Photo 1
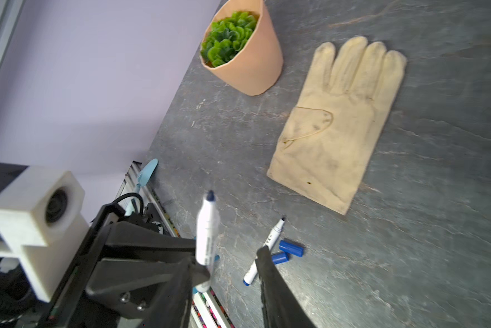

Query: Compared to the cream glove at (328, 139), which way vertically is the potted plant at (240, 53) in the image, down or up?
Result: up
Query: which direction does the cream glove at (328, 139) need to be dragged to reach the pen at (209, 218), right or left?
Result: left
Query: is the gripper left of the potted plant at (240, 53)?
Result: Yes.
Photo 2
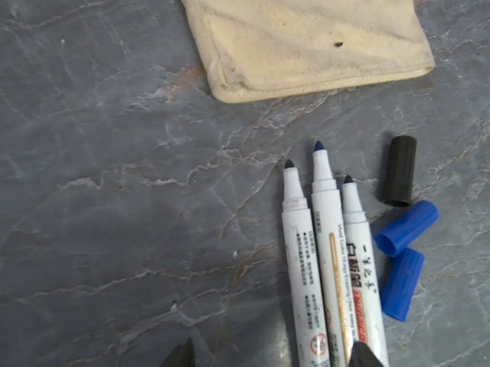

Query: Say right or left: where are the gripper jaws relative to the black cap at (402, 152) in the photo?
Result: left
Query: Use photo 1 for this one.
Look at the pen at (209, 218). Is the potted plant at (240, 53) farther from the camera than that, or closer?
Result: farther
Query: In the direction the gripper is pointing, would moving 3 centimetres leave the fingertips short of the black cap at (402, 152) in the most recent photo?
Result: Yes.
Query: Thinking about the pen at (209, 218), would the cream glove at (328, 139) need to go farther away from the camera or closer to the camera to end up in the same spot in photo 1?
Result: closer
